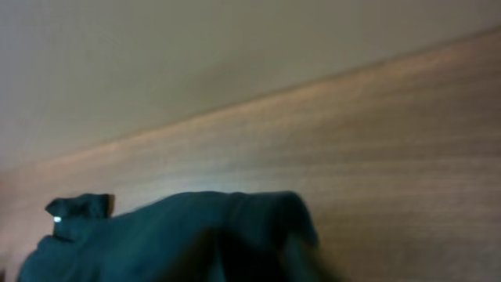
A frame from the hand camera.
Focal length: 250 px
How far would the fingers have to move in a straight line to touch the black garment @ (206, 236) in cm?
About 2.2 cm.
